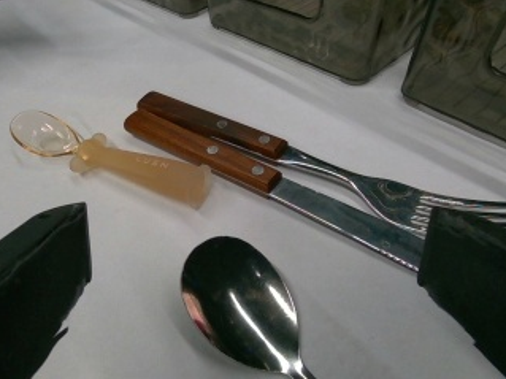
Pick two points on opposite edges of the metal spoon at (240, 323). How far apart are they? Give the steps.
True span: about 3.2 cm
Edge pixels: (215, 345), (286, 286)
Apparent span = sqrt((286 - 215)^2 + (345 - 286)^2) = 92 px
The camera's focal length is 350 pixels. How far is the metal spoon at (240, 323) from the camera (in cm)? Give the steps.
Depth = focal length * true span / apparent span = 350 * 3.2 / 92 = 12.2 cm
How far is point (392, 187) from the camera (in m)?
0.15
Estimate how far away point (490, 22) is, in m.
0.14
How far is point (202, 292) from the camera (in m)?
0.12
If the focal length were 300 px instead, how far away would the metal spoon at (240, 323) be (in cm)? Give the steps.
Depth = focal length * true span / apparent span = 300 * 3.2 / 92 = 10.4 cm
